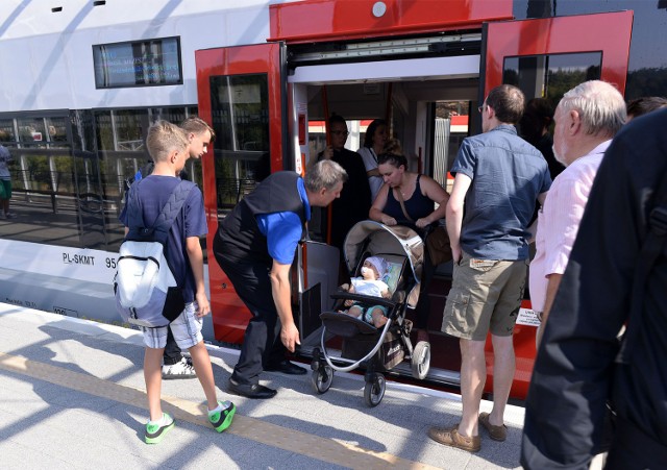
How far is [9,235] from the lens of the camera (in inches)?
215

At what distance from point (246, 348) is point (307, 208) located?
0.95m

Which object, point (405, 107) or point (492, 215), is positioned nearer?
point (492, 215)

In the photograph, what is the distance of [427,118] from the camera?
19.5 feet

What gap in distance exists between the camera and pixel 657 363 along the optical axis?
101 centimetres

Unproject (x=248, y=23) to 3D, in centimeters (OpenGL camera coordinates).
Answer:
(-59, 147, -359)

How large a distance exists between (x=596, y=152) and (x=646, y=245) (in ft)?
2.81

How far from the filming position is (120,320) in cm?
487

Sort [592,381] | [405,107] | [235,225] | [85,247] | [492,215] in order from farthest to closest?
[405,107], [85,247], [235,225], [492,215], [592,381]

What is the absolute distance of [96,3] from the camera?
13.7ft

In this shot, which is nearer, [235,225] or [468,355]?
[468,355]

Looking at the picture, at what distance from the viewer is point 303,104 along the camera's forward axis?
378cm

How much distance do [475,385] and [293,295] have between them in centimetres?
168

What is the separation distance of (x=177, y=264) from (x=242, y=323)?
1459 mm

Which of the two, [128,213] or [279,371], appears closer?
[128,213]

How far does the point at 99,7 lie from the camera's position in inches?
165

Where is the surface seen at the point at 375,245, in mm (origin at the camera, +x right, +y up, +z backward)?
(310, -76, -3801)

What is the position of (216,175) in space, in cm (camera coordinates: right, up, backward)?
(-89, 45, -395)

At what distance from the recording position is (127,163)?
439cm

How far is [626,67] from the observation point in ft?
8.58

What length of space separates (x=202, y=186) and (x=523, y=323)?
258 centimetres

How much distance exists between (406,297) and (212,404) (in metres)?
1.39

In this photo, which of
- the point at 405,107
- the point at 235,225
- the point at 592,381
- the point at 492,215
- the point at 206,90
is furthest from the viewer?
the point at 405,107
